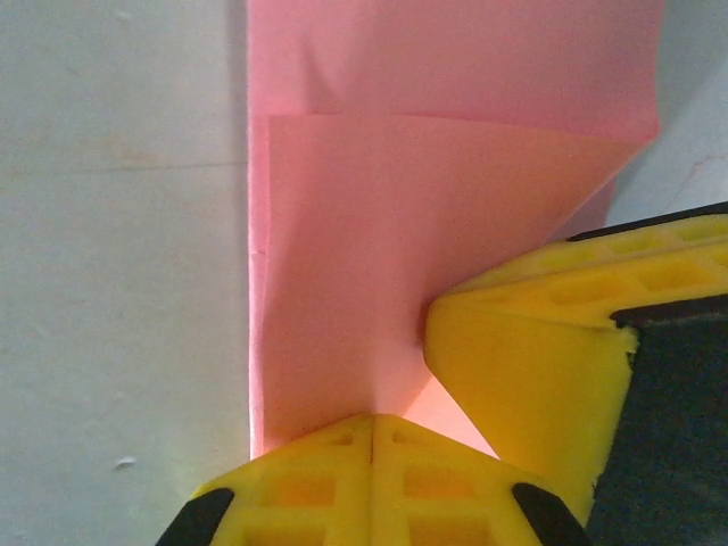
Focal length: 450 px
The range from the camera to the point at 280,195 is 6.3 cm.
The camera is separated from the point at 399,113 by 6.9 cm.
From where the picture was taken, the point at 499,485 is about 6.3 cm away.
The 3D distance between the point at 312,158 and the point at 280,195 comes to 0.7 cm.
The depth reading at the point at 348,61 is 6.1 cm.
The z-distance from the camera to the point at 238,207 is 6.0 cm.
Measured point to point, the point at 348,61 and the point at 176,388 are 5.2 cm apart.
